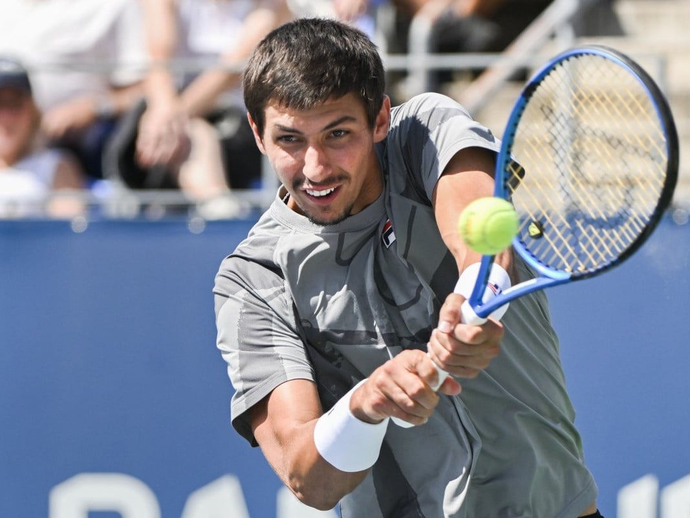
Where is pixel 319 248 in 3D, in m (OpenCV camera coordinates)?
(-0.06, -0.02, 5.43)

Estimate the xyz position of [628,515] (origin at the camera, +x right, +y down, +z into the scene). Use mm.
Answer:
(1026, 927, 8346)

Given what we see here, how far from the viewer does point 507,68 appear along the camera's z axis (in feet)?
35.0

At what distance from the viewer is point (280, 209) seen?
5.63 meters

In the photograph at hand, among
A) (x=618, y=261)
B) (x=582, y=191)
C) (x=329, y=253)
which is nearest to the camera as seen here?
(x=618, y=261)

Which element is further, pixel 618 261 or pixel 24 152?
pixel 24 152

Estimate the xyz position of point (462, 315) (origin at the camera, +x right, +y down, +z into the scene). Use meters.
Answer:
(0.23, 0.11, 4.55)

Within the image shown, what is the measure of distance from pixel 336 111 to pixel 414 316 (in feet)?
1.85

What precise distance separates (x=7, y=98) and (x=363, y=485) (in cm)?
520

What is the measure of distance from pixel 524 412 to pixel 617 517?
119 inches

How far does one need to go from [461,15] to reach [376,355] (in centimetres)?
677

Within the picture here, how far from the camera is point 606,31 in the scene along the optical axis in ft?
42.4

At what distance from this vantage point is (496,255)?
4.89 meters

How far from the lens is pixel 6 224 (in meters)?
9.09

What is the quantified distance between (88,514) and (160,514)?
0.28m

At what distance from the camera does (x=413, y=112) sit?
5.54 metres

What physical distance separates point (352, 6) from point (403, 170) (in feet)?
19.1

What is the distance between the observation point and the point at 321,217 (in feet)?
17.6

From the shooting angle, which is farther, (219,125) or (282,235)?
(219,125)

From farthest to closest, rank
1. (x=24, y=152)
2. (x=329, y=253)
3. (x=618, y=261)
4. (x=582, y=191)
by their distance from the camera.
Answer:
(x=24, y=152), (x=582, y=191), (x=329, y=253), (x=618, y=261)

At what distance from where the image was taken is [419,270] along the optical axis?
5.41 meters

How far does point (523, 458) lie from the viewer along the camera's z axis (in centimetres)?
549
